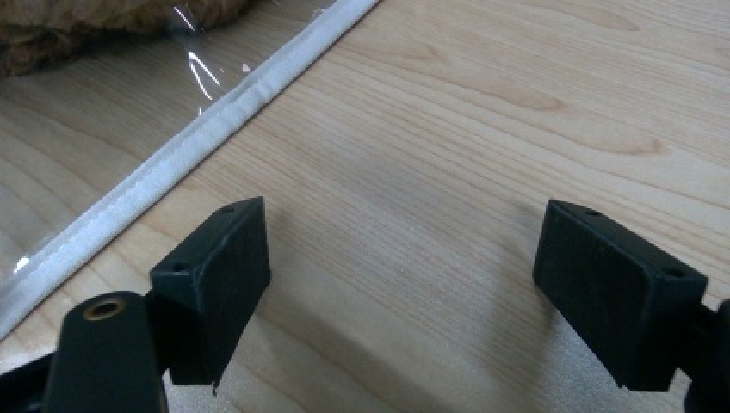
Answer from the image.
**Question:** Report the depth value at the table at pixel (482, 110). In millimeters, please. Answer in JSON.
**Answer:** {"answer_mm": 134}

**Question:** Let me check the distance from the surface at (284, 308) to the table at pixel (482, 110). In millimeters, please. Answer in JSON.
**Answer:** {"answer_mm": 95}

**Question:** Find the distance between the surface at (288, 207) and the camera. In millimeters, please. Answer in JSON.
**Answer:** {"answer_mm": 116}

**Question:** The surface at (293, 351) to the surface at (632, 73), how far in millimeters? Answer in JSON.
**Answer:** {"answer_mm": 157}

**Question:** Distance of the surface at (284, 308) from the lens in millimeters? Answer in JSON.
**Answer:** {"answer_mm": 101}

